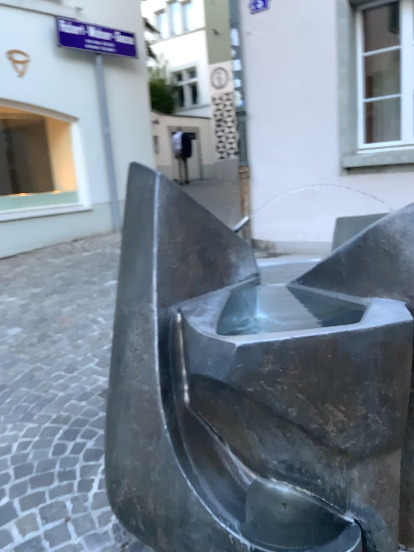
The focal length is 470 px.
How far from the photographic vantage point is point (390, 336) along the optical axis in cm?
105

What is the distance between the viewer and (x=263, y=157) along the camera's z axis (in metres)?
4.84

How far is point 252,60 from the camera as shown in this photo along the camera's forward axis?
473 cm

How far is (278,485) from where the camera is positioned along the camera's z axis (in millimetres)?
1354

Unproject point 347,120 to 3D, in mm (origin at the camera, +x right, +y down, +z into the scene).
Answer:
(1294, -1368, 4301)

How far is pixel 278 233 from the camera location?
4.84 meters

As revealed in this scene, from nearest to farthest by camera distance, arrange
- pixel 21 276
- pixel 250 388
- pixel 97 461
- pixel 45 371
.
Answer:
pixel 250 388 → pixel 97 461 → pixel 45 371 → pixel 21 276

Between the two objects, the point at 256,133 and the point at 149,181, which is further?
the point at 256,133

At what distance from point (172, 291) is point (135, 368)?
0.79 feet

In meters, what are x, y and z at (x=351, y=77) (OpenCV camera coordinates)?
(1.31, -1.73, 4.23)

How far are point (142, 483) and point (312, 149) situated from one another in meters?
3.87

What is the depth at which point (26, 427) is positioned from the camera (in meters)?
2.23

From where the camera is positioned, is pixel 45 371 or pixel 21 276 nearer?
pixel 45 371

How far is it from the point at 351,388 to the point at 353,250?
1.27 ft

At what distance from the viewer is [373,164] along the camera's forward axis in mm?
4184

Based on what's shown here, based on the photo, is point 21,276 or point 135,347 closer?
point 135,347

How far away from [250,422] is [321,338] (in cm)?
29

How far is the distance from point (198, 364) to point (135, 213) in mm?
498

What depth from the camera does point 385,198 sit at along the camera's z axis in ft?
13.7

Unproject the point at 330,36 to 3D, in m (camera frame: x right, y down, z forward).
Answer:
(1.12, -2.11, 4.25)

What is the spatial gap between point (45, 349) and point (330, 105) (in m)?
3.30

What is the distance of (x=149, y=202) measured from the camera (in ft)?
4.45

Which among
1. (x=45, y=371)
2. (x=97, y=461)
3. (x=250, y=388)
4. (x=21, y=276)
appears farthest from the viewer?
(x=21, y=276)
